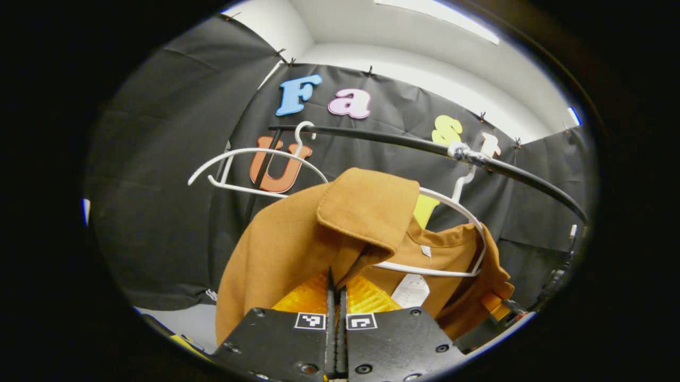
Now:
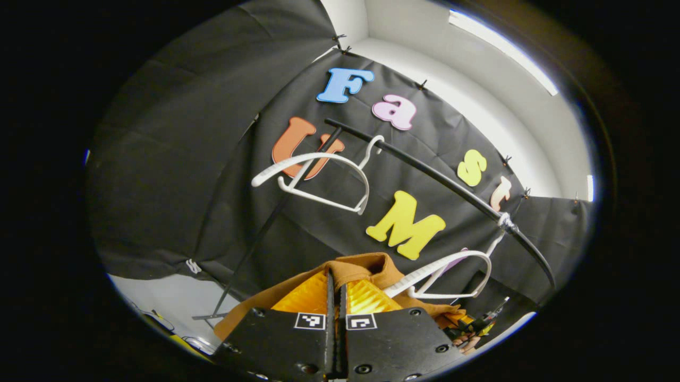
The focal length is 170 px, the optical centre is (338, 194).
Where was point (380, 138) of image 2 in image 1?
[308, 123]
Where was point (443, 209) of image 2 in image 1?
[435, 183]
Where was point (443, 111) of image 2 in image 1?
[398, 88]
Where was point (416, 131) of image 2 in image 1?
[377, 116]
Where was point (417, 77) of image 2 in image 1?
[363, 66]
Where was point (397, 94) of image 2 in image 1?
[348, 88]
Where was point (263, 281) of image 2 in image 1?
hidden
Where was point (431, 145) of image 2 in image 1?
[396, 123]
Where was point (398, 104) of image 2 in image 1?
[351, 96]
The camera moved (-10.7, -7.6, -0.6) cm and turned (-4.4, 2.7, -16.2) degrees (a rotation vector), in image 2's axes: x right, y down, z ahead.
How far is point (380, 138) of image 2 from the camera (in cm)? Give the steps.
In image 1: (308, 123)
Lens distortion: too large to triangulate
Depth by eye ≈ 30.1 cm
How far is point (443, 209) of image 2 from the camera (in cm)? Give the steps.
In image 1: (435, 183)
Lens distortion: too large to triangulate
Depth by eye ≈ 70.0 cm
